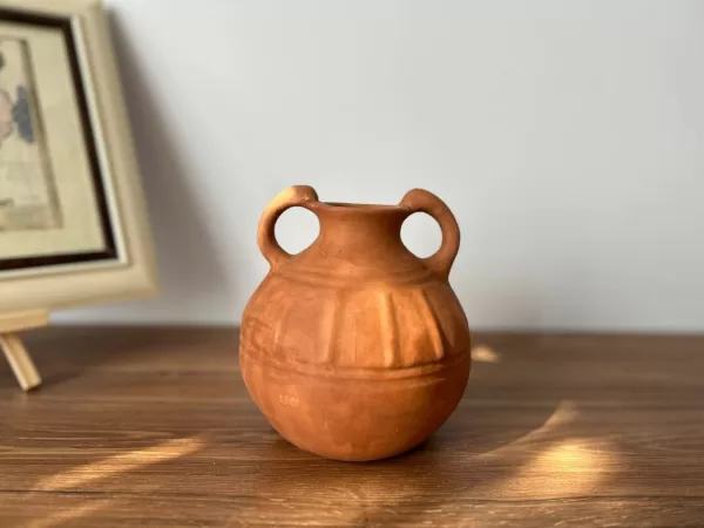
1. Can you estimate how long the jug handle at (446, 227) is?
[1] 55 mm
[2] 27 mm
1
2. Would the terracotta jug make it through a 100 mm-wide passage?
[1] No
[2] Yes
1
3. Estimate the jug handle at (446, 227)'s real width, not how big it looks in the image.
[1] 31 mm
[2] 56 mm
1
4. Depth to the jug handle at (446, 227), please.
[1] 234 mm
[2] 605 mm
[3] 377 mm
2
